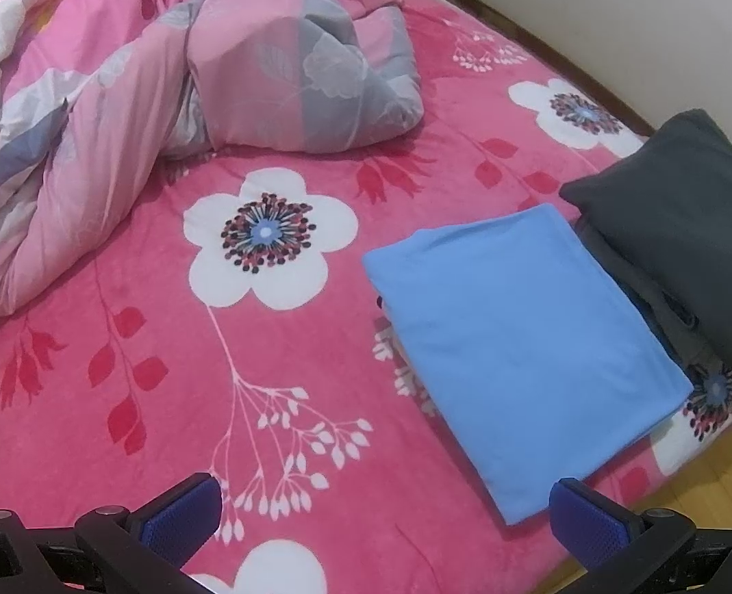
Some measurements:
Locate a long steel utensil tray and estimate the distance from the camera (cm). I don't see the long steel utensil tray anywhere in the frame.
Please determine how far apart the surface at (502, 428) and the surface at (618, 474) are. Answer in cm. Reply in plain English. 17.1 cm or so.
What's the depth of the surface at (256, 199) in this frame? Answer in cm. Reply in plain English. Depth: 71.6 cm.
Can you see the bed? yes
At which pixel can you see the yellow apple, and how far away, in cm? This image doesn't seem to have a yellow apple in it.
